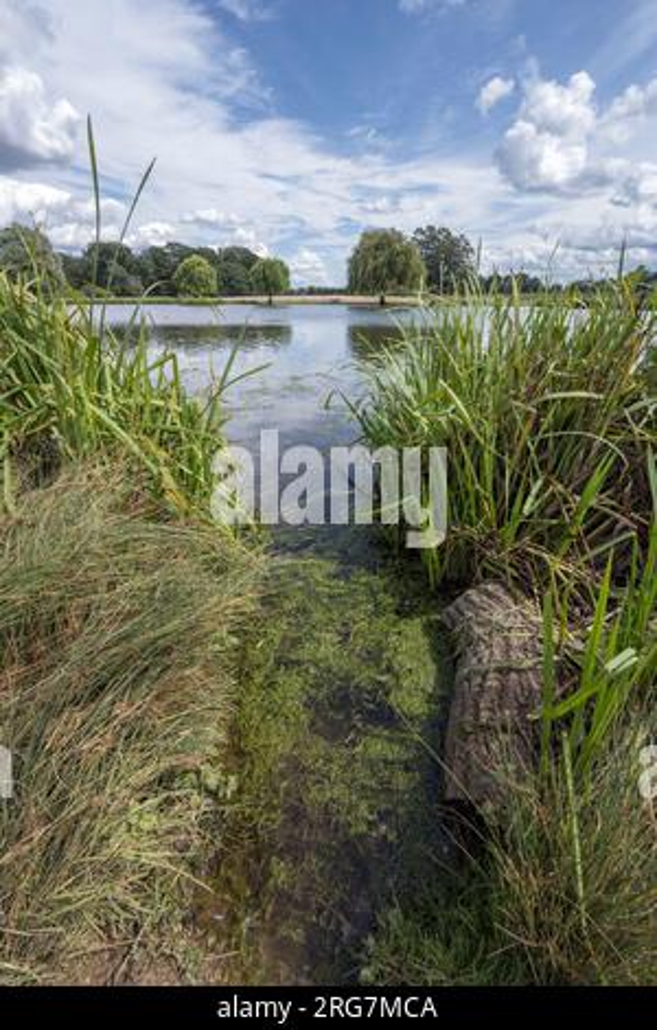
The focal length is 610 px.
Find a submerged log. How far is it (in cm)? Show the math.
Position in the image: (491, 693)
Opposite edges: (482, 807), (500, 586)
Size in pixels = √((500 - 482)² + (807 - 586)²) = 222 px
Real size ≈ 75.0 cm
Depth = focal length × real size / size in pixels = 610 × 75.0 / 222 = 206.1 cm
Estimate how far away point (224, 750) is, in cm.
216.1
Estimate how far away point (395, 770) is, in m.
2.105
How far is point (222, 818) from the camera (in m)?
1.955
